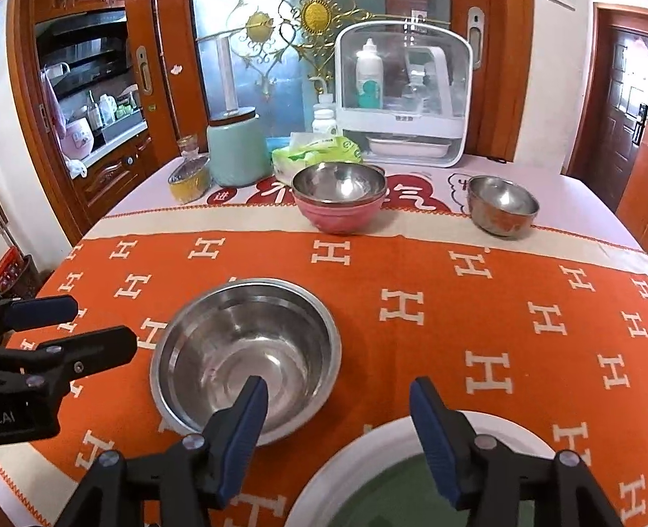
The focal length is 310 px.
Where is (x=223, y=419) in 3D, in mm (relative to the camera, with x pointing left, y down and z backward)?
(33, 49, -85)

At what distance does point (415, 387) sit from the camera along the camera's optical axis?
105mm

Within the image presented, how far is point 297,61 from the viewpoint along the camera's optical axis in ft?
2.01

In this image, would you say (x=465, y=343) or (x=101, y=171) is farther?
(x=101, y=171)

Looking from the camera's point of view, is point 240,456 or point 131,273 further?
point 131,273

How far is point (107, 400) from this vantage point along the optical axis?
0.23 meters

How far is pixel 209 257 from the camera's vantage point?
38.5 cm

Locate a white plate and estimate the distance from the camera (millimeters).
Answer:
(387, 437), 181 millimeters

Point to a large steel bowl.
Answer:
(245, 352)

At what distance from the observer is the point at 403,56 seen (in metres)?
0.47

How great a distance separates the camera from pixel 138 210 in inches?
20.96

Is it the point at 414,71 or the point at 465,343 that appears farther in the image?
the point at 414,71

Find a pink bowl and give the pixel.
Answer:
(339, 197)

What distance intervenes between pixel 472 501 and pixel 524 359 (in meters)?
0.24

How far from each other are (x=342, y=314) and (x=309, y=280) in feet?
0.20

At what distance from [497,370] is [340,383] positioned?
5.74 inches

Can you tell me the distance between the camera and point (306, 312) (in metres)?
0.25

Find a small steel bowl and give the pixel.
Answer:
(504, 204)

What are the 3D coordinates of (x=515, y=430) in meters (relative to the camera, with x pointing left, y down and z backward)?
(-0.146, 0.122, -0.171)

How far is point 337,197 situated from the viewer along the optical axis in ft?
1.34

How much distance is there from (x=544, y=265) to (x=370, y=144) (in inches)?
15.28
